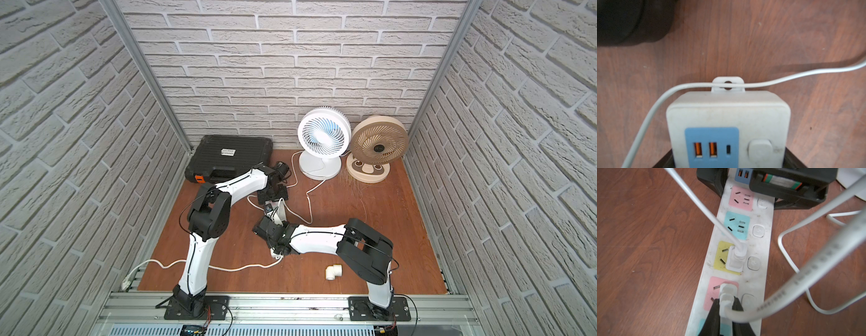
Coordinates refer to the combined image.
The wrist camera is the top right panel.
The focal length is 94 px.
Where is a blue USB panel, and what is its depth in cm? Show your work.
Position in the image: (712, 135)
Edge pixels: (686, 147), (738, 147)
Size in the image = 738 - 686 = 52 px
True size ≈ 3.5 cm
Depth = focal length * true size / size in the image = 94 * 3.5 / 52 = 6.3 cm
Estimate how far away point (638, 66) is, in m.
0.076
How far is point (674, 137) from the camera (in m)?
0.063
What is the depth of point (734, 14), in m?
0.069
